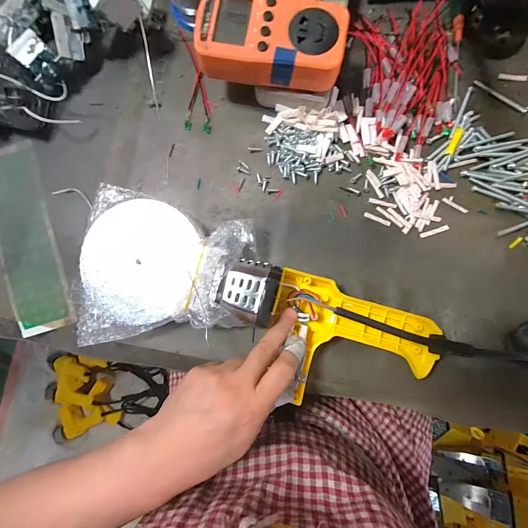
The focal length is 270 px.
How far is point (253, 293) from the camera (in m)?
0.234
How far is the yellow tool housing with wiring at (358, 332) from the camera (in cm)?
25.5
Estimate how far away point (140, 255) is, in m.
0.254
